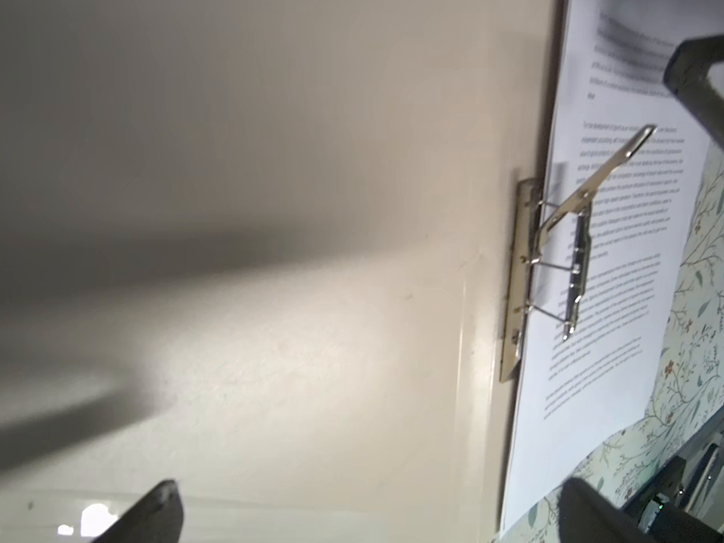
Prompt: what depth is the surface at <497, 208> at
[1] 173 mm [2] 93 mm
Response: [1]

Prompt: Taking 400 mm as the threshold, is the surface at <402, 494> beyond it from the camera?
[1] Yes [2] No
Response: [2]

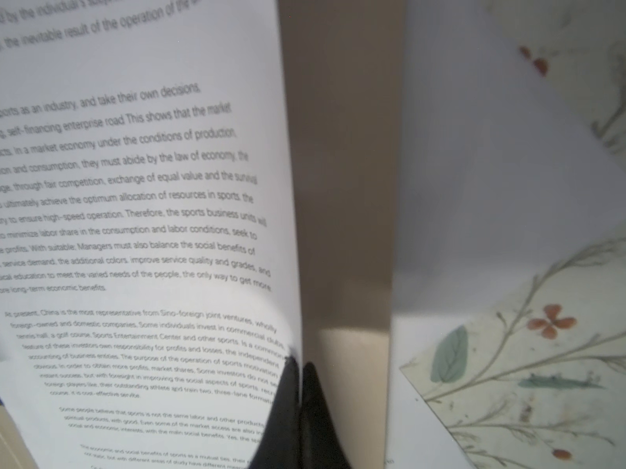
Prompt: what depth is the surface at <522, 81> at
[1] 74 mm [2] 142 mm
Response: [1]

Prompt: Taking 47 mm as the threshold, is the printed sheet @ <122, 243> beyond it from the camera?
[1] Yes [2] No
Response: [1]

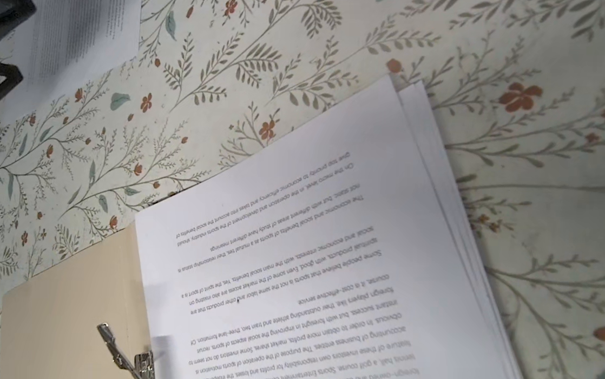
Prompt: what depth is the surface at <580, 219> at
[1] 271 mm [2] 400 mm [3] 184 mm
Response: [3]

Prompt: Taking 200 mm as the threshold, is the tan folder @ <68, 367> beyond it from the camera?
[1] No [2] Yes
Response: [2]

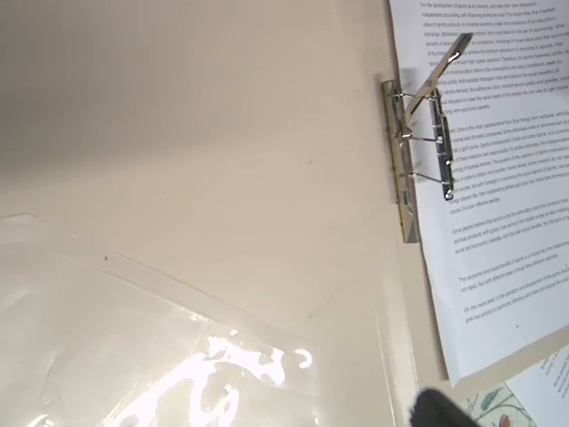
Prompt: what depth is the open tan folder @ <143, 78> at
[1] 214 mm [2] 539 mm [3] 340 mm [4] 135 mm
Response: [1]

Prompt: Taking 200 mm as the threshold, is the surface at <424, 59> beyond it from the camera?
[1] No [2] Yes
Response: [2]

